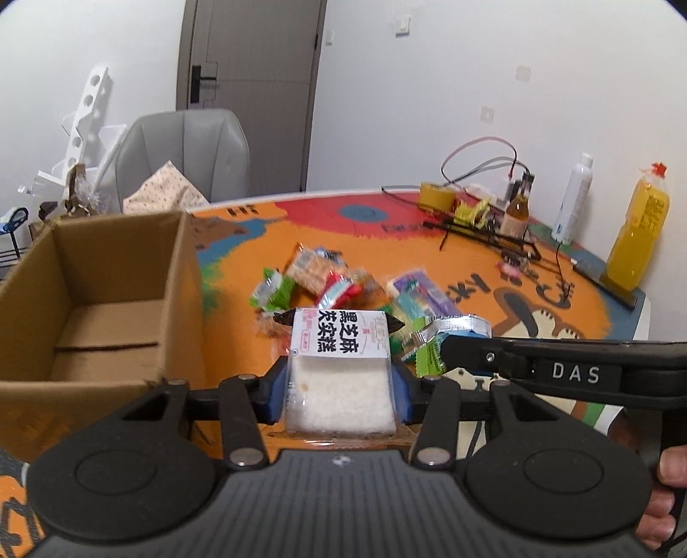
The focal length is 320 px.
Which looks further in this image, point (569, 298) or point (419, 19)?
point (419, 19)

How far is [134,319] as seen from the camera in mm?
270

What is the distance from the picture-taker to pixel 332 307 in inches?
11.30

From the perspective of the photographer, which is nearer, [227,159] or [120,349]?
[120,349]

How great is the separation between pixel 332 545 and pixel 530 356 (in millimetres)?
103

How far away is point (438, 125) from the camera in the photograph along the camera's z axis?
1.074 m

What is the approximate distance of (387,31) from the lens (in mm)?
1136

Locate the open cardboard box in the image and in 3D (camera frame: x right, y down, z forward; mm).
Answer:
(107, 275), at (-239, -12, 266)

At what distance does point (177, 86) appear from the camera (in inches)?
55.29

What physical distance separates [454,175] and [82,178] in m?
1.814

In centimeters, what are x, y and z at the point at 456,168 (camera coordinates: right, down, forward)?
(42.5, -43.4, 105.5)

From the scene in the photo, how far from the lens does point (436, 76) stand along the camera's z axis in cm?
100.4

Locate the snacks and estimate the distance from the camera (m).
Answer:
[335,283], 0.303 m

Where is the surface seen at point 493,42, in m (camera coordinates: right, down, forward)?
(0.515, -0.819, 0.738)

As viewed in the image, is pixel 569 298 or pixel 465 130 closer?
pixel 569 298

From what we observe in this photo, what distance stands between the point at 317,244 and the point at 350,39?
5.294 ft

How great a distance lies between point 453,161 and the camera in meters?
1.059

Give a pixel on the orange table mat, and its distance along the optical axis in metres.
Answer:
(491, 268), 0.474 metres

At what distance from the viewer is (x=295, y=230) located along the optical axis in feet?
1.635

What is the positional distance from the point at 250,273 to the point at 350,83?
5.153 feet
